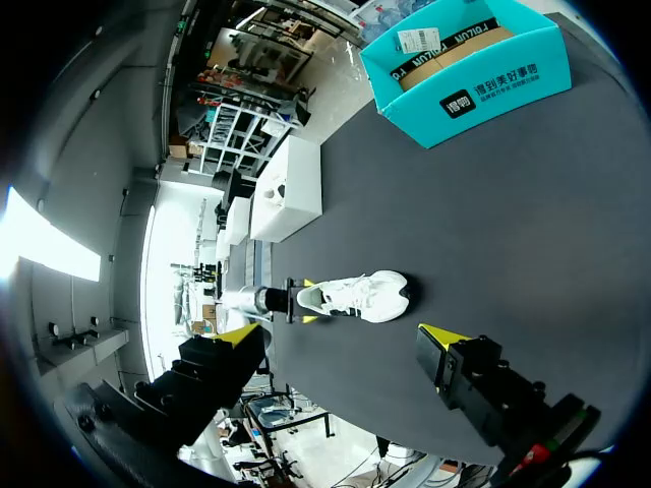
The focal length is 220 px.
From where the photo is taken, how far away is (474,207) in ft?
1.05

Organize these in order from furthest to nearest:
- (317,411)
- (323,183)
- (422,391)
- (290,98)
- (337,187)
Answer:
(290,98) > (317,411) > (323,183) > (337,187) > (422,391)

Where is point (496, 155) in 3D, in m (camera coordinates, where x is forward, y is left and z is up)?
(0.280, -0.280, 0.171)

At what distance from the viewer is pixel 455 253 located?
0.35 m

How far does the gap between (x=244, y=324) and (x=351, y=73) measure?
9.754 ft

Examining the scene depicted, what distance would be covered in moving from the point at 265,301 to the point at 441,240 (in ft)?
1.54

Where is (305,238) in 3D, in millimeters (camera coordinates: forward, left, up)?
(781, 130, 43)

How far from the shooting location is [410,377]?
14.80 inches

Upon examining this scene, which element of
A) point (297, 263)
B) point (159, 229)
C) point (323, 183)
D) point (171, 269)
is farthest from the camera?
point (159, 229)

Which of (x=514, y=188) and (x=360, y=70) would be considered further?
(x=360, y=70)

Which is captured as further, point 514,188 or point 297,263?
point 297,263

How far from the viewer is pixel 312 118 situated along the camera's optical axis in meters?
2.75

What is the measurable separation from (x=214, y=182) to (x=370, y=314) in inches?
192.80

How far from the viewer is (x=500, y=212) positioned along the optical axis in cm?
28.0

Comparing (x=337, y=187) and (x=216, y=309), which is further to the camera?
(x=216, y=309)

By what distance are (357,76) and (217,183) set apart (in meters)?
3.65

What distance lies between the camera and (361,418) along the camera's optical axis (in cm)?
45.7

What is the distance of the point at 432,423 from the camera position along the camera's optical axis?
304mm

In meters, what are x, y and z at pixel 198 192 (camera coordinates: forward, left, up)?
(4.136, 3.379, 1.368)

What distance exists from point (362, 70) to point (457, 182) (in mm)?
2571

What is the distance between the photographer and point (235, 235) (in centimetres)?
158.8

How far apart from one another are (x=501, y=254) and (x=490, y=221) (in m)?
0.06

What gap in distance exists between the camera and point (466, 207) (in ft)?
1.09
